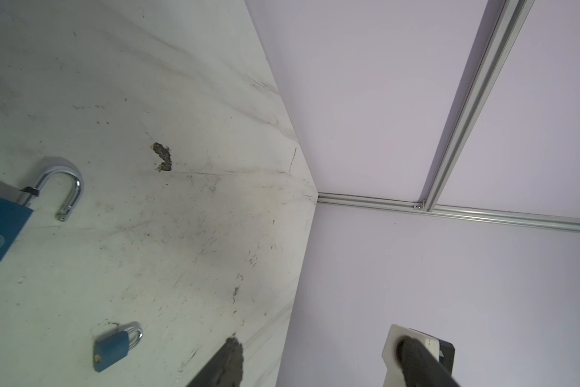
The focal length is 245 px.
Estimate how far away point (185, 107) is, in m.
0.29
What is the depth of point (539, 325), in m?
0.68
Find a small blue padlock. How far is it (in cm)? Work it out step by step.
Position in the image: (112, 350)
Edge pixels: (107, 331), (124, 357)
Size in the image = √((124 - 107)² + (357 - 331)²) = 31 px
Physical size ≈ 2.9 cm
Depth = focal length × physical size / size in the image = 245 × 2.9 / 31 = 22.9 cm
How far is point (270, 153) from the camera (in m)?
0.51
